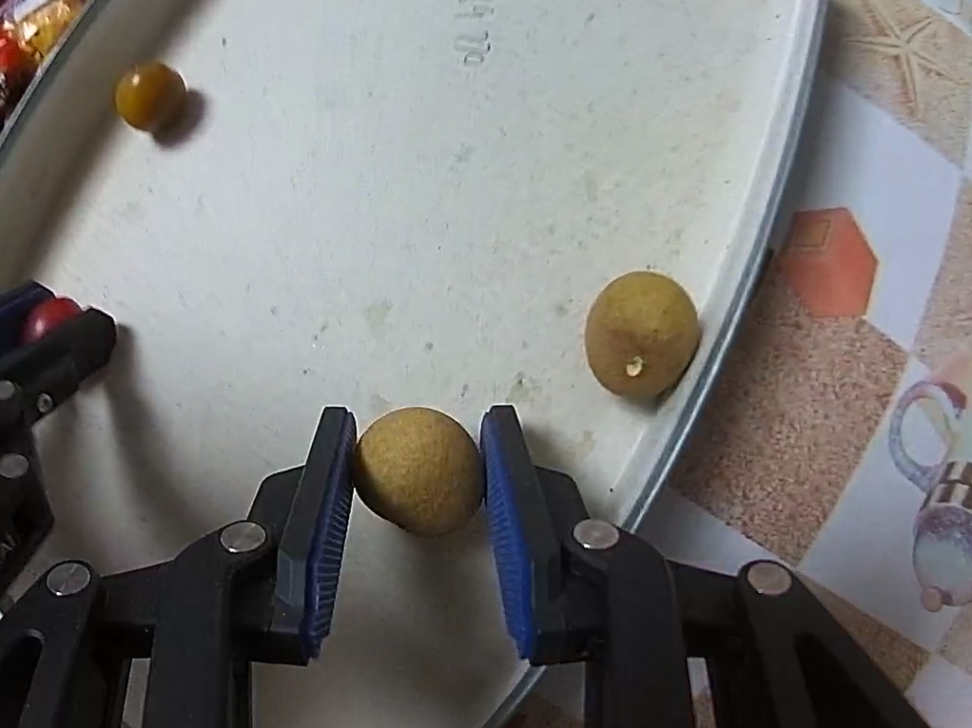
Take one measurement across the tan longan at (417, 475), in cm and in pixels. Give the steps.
True span ≈ 2.5 cm
Edges: (392, 523), (450, 416)
Span in the image = √((450 - 392)² + (523 - 416)²) = 122 px
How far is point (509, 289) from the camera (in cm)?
14.1
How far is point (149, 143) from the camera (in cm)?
18.0
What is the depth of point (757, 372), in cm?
12.6
